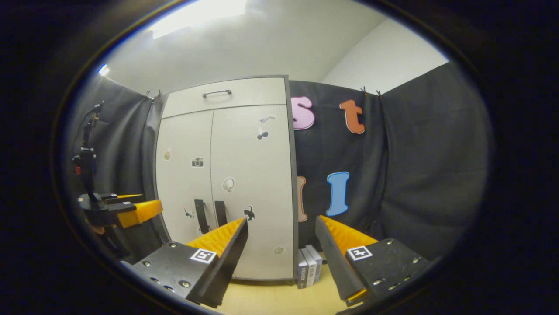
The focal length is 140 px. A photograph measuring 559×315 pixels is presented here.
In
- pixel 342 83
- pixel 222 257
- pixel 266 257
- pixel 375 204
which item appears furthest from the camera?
pixel 342 83

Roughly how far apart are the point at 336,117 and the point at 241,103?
1.914 feet

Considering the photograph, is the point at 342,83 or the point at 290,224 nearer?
the point at 290,224

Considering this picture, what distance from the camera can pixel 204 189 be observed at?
1.295 ft

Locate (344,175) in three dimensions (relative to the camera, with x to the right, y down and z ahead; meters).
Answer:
(0.358, 0.092, 0.731)

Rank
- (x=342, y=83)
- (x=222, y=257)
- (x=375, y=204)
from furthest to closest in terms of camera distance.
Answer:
(x=342, y=83), (x=375, y=204), (x=222, y=257)

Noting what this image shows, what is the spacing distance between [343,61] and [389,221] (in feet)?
7.49

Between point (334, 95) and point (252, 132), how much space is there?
28.33 inches

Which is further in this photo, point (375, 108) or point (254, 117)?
point (375, 108)

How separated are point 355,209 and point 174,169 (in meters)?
0.94

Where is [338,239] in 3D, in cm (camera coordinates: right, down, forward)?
(4.7, 7.3, 9.2)

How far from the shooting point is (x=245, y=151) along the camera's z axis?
0.42m

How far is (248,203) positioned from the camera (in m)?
0.40

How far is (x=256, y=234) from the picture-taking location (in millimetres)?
393

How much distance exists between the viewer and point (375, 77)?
92.2cm

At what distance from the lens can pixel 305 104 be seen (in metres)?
0.77

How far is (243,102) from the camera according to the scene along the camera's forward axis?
44.6 centimetres

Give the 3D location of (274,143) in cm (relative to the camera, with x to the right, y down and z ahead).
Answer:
(-1.9, -6.2, 42.8)

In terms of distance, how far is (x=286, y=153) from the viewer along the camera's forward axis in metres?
0.43

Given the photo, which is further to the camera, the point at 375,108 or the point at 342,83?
the point at 342,83

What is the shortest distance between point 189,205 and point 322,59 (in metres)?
2.44

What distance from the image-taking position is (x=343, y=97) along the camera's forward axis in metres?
0.81

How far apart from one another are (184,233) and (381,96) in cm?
154.4
